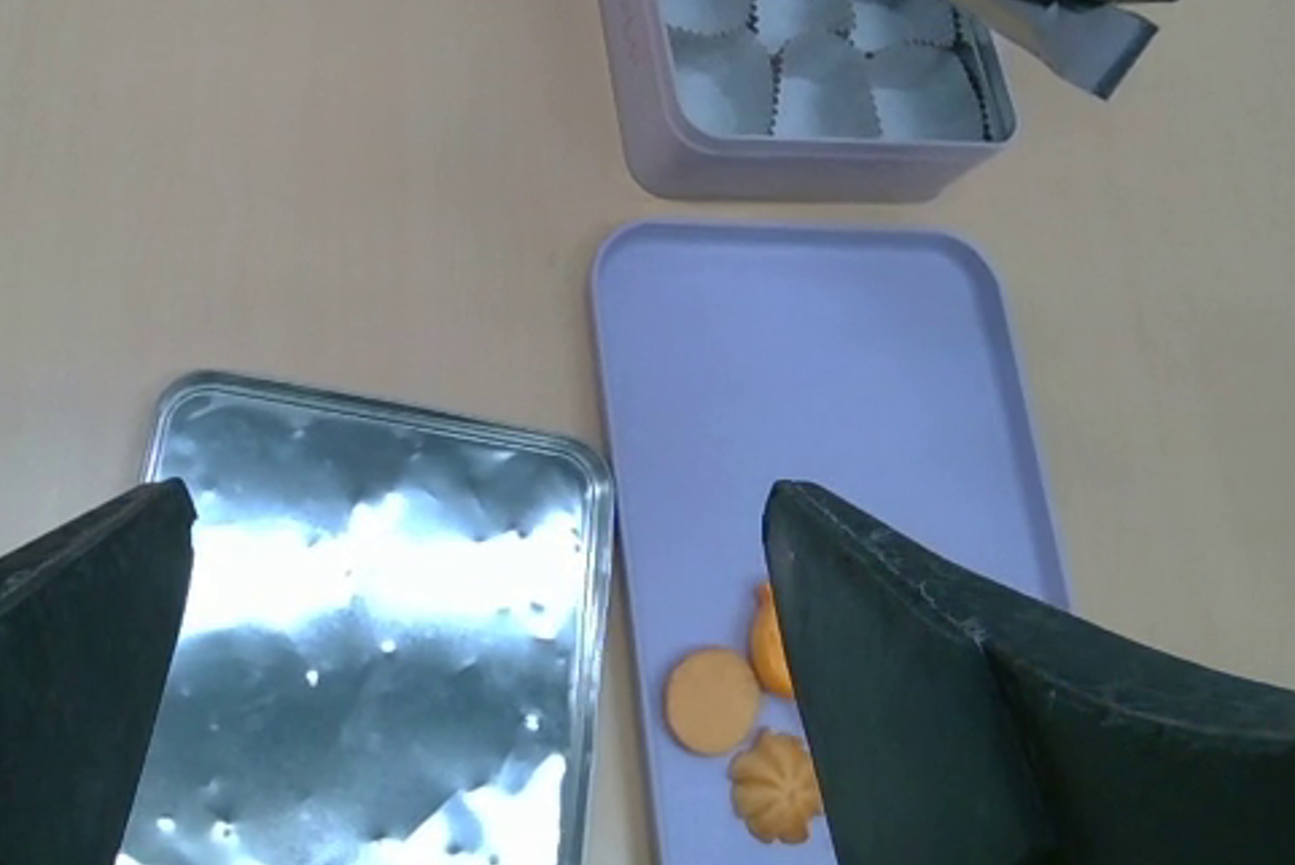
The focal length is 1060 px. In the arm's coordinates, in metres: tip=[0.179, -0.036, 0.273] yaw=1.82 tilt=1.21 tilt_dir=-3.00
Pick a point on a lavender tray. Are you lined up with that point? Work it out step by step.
Lavender tray: pixel (838, 357)
Where the gripper would land if lowered straight down: (312, 637)
Offset right in the image: about 0.237 m
Offset up in the image: about 0.133 m
Image right, in the arm's axes = (cos(yaw), sin(yaw)) = (cos(1.82), sin(1.82)) = (-0.247, 0.969)
Image up, in the arm's axes = (-sin(yaw), cos(yaw)) = (-0.969, -0.247)
Move = offset right * image right + offset up * image up = 0.237 * (-0.247, 0.969) + 0.133 * (-0.969, -0.247) = (-0.187, 0.197) m
Goal = tip + move = (0.179, -0.036) + (-0.187, 0.197) = (-0.008, 0.161) m
Distance to move = sqrt((-0.187)^2 + 0.197^2) = 0.272 m
Lined up (within 0.02 m)? 0.272 >= 0.02, so no
